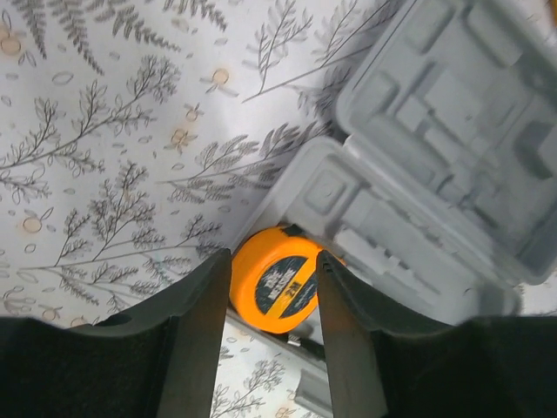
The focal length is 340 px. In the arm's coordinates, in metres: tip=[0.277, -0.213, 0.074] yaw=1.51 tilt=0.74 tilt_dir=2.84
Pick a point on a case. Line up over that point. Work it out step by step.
Case: at (433, 200)
Where the gripper would land: (259, 236)
Gap right in the picture ≈ 0.111 m
Gap up in the picture ≈ 0.017 m
Picture right, in the arm's axes = (cos(yaw), sin(yaw)) = (cos(1.51), sin(1.51)) = (0.061, 0.998)
Picture up, in the arm's axes = (-sin(yaw), cos(yaw)) = (-0.998, 0.061)
Move = gap right × picture right + gap up × picture up = 0.111 × (0.061, 0.998) + 0.017 × (-0.998, 0.061) = (-0.010, 0.112) m
Target = tip + move = (0.277, -0.213) + (-0.010, 0.112) = (0.267, -0.101) m
Distance to move = √((-0.010)² + 0.112²) = 0.112 m
Lined up to begin with (within 0.02 m)? 0.112 ≥ 0.02, so no
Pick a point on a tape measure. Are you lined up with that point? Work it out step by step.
Tape measure: at (273, 287)
Where the gripper would land: (259, 236)
Gap right in the picture ≈ 0.007 m
Gap up in the picture ≈ -0.028 m
Picture right, in the arm's axes = (cos(yaw), sin(yaw)) = (cos(1.51), sin(1.51)) = (0.061, 0.998)
Picture up, in the arm's axes = (-sin(yaw), cos(yaw)) = (-0.998, 0.061)
Move = gap right × picture right + gap up × picture up = 0.007 × (0.061, 0.998) + (-0.028) × (-0.998, 0.061) = (0.028, 0.005) m
Target = tip + move = (0.277, -0.213) + (0.028, 0.005) = (0.305, -0.208) m
Distance to move = √(0.028² + 0.005²) = 0.028 m
Lined up (within 0.02 m)? 0.028 ≥ 0.02, so no
